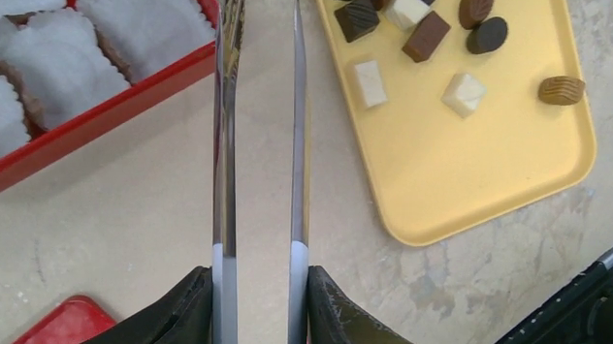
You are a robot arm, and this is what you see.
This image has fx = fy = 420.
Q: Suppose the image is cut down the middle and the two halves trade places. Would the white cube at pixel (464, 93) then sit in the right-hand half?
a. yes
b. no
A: b. no
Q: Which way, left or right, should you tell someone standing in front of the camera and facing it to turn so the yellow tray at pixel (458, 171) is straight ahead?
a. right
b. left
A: b. left
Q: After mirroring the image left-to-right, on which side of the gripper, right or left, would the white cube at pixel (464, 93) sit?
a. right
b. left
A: b. left
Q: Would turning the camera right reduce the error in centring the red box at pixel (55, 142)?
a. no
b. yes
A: a. no
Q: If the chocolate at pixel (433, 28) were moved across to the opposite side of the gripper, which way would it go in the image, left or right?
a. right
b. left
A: b. left
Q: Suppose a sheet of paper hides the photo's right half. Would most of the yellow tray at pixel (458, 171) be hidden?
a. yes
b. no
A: a. yes
